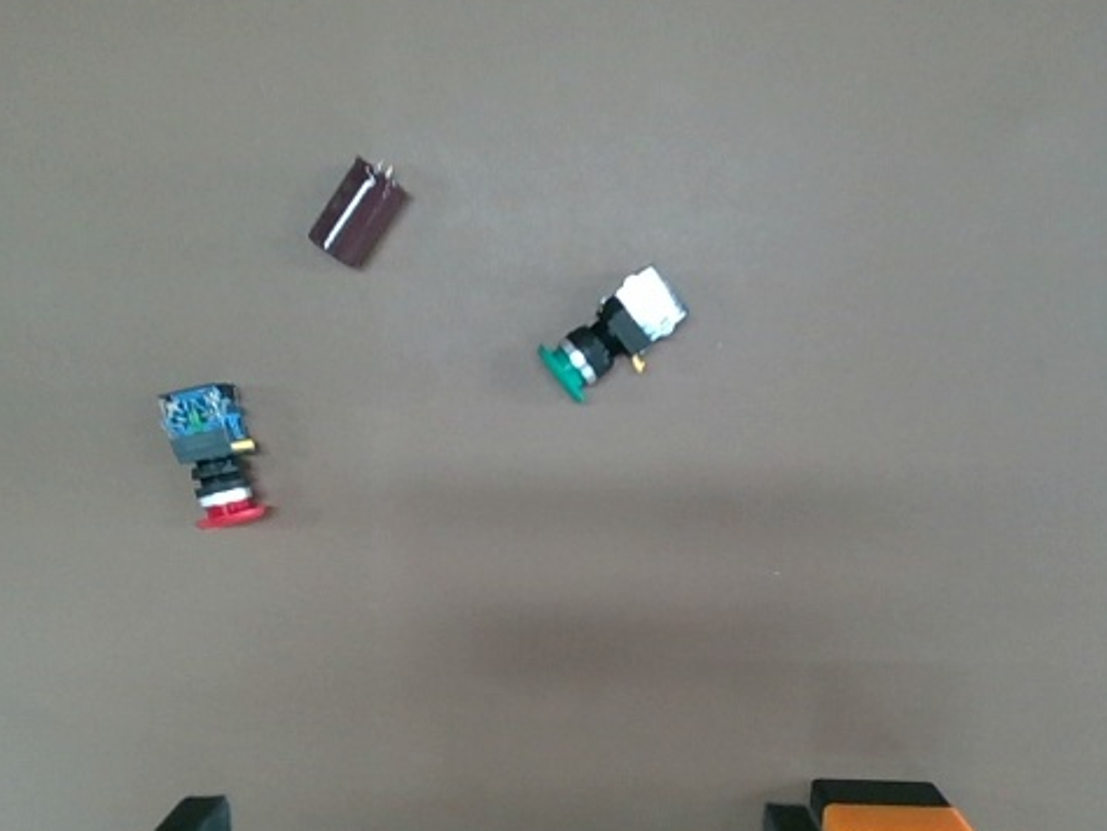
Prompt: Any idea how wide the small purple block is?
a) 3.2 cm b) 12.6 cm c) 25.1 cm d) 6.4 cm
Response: a

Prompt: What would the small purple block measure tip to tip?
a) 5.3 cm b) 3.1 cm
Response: a

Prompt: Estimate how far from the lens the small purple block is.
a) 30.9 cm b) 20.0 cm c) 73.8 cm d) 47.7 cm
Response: d

